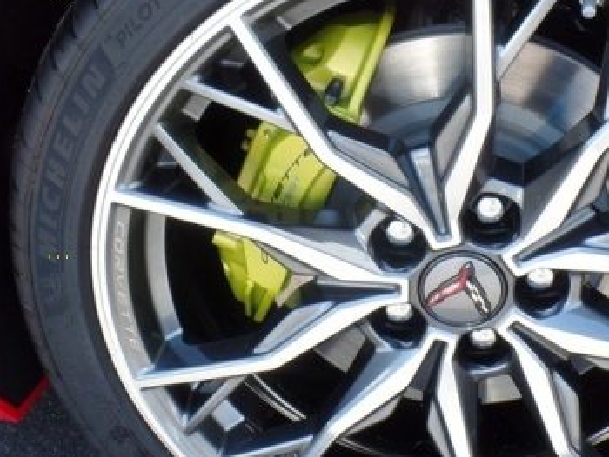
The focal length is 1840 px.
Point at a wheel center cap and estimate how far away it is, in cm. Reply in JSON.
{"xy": [461, 289], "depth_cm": 138.3}
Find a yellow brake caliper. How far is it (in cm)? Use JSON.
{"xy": [293, 155], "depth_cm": 144.4}
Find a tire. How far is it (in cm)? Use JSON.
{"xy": [555, 251], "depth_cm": 137.2}
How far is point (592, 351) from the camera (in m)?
1.405
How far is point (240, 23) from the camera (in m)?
1.298
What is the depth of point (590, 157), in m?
1.343
